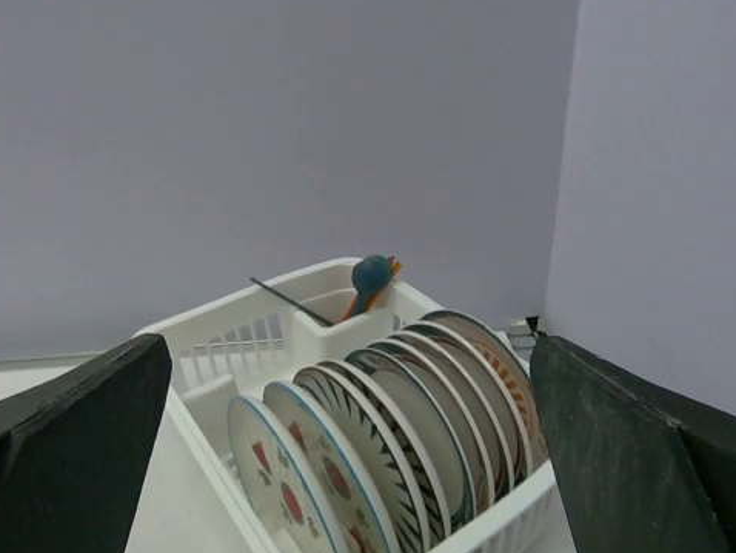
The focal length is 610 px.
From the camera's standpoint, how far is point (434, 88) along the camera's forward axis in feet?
2.384

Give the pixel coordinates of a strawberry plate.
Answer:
(297, 502)

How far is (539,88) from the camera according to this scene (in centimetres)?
73.4

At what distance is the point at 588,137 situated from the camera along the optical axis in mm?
705

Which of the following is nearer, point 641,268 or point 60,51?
point 641,268

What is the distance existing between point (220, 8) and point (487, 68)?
0.315 m

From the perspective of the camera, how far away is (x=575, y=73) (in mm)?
719

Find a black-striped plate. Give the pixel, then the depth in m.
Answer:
(390, 465), 0.460 m

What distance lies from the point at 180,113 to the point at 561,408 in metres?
0.687

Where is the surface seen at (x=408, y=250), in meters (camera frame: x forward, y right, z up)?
(0.851, 0.056, 0.037)

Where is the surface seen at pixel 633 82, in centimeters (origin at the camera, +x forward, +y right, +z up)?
(58.8, 25.7, 18.8)

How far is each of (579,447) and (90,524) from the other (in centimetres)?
9.1

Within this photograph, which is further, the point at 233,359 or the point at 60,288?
the point at 60,288

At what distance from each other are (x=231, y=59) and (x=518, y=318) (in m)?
0.553

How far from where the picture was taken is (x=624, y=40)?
23.48 inches

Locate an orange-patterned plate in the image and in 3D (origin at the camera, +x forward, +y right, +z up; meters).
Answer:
(507, 370), at (0.530, 0.120, -0.081)

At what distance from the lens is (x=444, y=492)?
0.468m

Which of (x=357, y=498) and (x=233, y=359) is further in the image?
(x=233, y=359)

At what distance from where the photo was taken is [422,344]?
1.809 feet

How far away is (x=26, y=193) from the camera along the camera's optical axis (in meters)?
0.761
